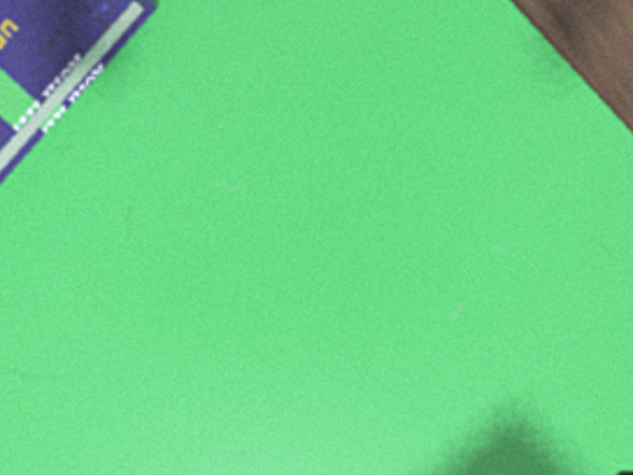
estimated depth of the surface at column 182, row 159 = 21 cm
camera range to the surface at column 413, row 443 = 22 cm
the surface at column 471, row 287 distance to camera = 21 cm
